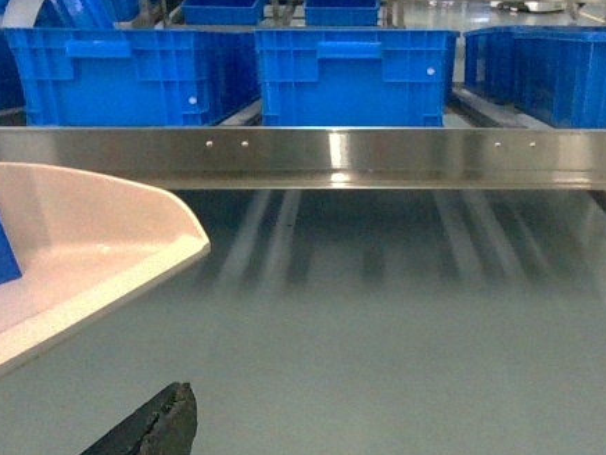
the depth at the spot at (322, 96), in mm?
Looks like 930 mm.
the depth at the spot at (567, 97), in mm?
Looks like 948 mm.
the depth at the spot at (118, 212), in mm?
Looks like 329 mm.
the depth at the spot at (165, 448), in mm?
Looks like 86 mm.
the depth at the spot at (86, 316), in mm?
Looks like 255 mm.
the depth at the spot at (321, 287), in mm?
Looks like 1192 mm.
